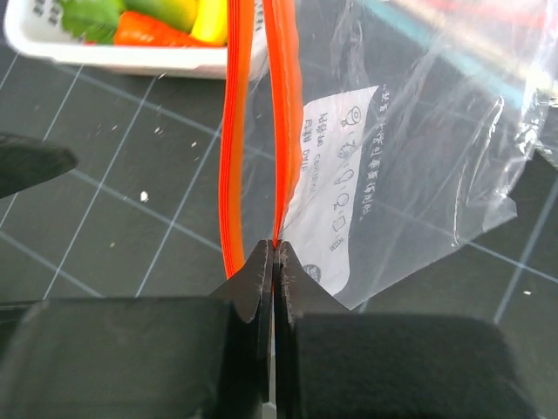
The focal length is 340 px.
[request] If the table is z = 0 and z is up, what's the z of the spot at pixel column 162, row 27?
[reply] 69 millimetres
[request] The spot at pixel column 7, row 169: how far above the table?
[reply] 201 millimetres
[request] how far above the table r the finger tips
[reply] 187 millimetres
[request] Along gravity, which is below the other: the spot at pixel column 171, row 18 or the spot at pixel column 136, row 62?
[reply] The spot at pixel column 171, row 18
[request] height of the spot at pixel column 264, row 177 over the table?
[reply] 0 millimetres
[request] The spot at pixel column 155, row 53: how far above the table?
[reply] 105 millimetres
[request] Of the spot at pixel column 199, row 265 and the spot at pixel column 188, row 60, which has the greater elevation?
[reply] The spot at pixel column 188, row 60
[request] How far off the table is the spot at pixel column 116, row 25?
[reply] 78 millimetres
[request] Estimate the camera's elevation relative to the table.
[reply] 334 millimetres
